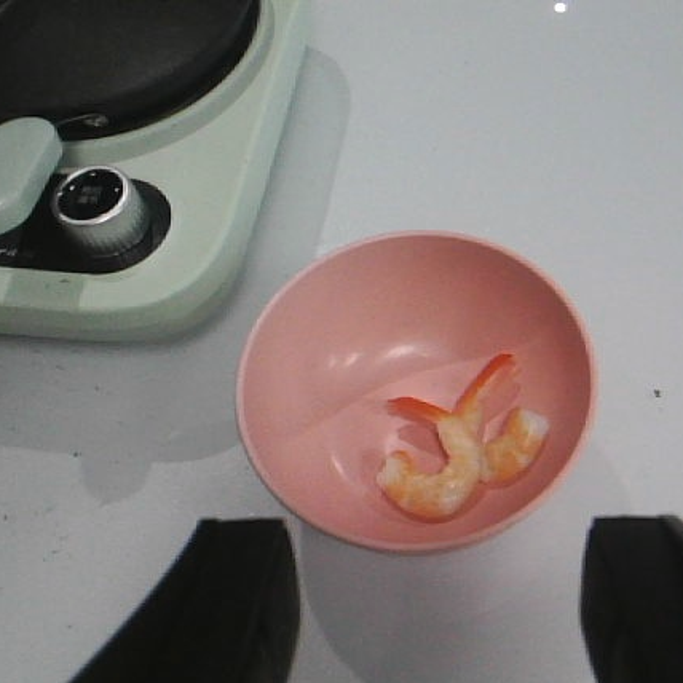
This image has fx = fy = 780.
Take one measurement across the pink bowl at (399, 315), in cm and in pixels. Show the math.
True size: about 13.3 cm
Edge pixels: (236, 391), (594, 391)
Size in the image = 594 - 236 = 358 px
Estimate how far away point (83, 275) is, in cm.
32.2
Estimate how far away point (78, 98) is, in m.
0.368
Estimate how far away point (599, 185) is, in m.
0.412
